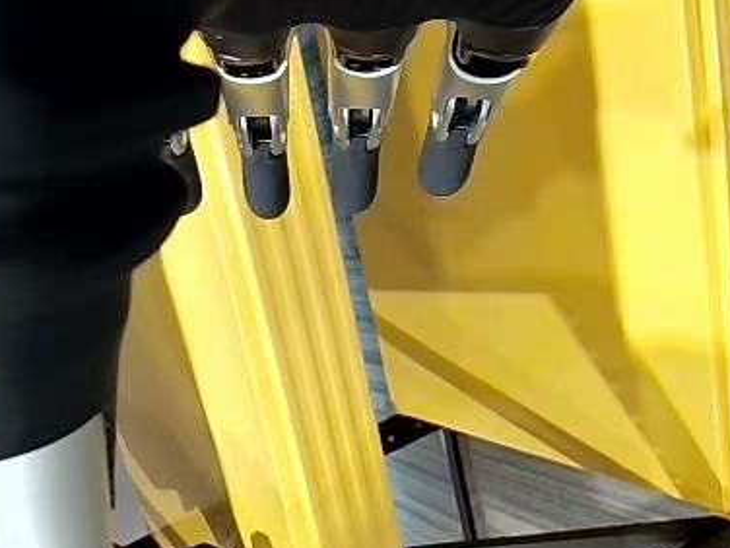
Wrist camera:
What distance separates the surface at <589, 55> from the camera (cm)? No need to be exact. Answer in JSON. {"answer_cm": 43}
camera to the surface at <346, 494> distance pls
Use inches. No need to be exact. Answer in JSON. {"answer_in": 9}
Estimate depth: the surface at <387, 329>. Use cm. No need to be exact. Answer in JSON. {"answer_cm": 75}
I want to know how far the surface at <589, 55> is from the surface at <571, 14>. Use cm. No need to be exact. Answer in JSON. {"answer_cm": 3}
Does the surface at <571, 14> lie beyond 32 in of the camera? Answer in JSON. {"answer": false}
